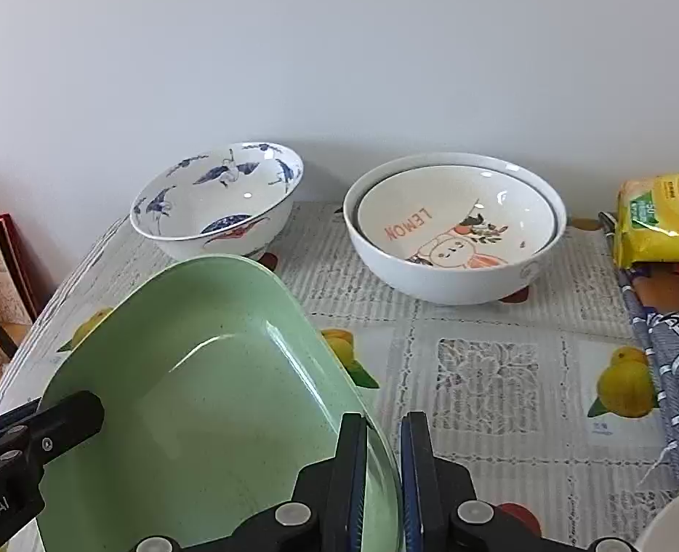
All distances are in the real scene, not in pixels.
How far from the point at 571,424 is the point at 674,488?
94 mm

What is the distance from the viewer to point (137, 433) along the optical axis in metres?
0.17

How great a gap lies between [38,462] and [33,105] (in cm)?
62.7

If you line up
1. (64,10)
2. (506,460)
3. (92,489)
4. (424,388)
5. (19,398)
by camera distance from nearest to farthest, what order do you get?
(92,489), (506,460), (424,388), (19,398), (64,10)

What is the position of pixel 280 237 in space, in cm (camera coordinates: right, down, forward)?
(-6.4, -4.2, 48.9)

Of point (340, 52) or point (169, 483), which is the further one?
point (340, 52)

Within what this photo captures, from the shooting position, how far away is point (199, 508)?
14.8 cm

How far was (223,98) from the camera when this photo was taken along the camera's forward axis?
0.48m

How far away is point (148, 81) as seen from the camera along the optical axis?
48.1 cm

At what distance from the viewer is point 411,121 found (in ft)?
1.51

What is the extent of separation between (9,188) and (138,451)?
716 millimetres

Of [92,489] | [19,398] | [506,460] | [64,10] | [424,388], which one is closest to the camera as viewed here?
[92,489]

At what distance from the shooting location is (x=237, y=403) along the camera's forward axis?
157mm

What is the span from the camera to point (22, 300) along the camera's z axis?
0.69m

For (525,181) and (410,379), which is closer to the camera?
(410,379)

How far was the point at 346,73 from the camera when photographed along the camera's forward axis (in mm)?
441

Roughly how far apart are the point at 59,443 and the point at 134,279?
13.97 inches

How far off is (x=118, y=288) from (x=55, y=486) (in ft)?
1.15

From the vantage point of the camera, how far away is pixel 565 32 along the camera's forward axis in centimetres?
36.0

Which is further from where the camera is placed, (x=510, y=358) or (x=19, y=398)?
(x=19, y=398)

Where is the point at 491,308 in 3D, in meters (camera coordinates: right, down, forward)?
(0.130, 0.027, 0.369)

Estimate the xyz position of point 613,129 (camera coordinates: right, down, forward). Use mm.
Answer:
(293, -168, 406)

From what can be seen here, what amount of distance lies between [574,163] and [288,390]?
43.6 cm
